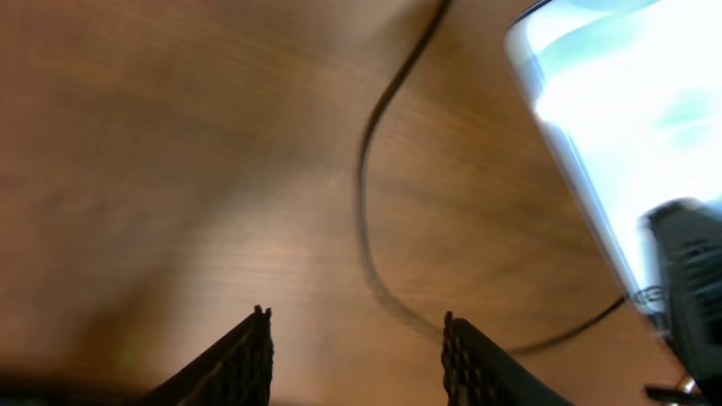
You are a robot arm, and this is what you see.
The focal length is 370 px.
Measured at the fingertips, my distance to the phone at (615, 60) is 14.4 centimeters.
